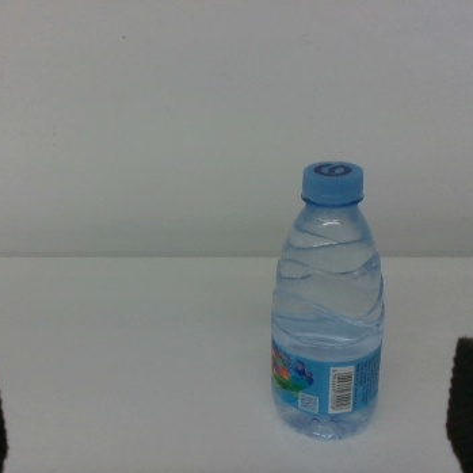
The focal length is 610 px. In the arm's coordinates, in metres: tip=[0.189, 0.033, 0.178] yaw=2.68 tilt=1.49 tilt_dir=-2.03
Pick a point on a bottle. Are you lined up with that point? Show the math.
Bottle: pixel (334, 319)
Where the gripper would land if it went straight down: below the picture
Gap right in the picture ≈ 0.065 m
Gap up in the picture ≈ 0.195 m
Picture right, in the arm's axes = (cos(yaw), sin(yaw)) = (cos(2.68), sin(2.68)) = (-0.895, 0.445)
Picture up, in the arm's axes = (-sin(yaw), cos(yaw)) = (-0.445, -0.895)
Move = gap right × picture right + gap up × picture up = 0.065 × (-0.895, 0.445) + 0.195 × (-0.445, -0.895) = (-0.145, -0.146) m
Target = tip + move = (0.189, 0.033) + (-0.145, -0.146) = (0.044, -0.113) m
Length of the move = √((-0.145)² + (-0.146)²) = 0.206 m
Lined up (within 0.02 m)? 0.206 ≥ 0.02, so no
